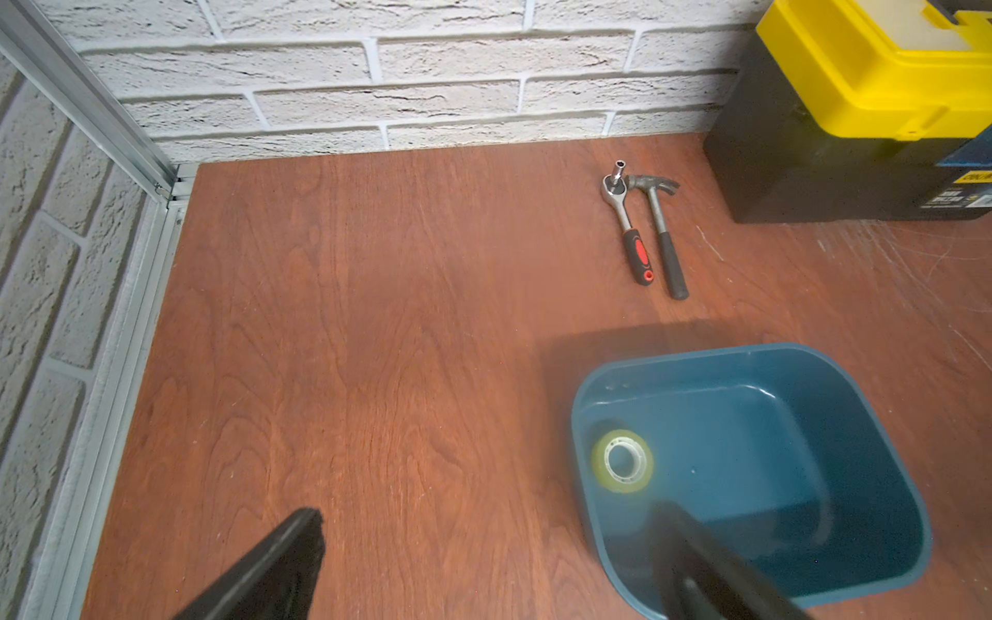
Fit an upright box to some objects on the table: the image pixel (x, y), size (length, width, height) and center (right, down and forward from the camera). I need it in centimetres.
1. hammer: [677, 287], [15.9, 6.2, 1.5], [20.1, -8.5, 42.3] cm
2. ratchet wrench: [614, 188], [15.2, 3.1, 2.3], [15.5, -9.4, 42.1] cm

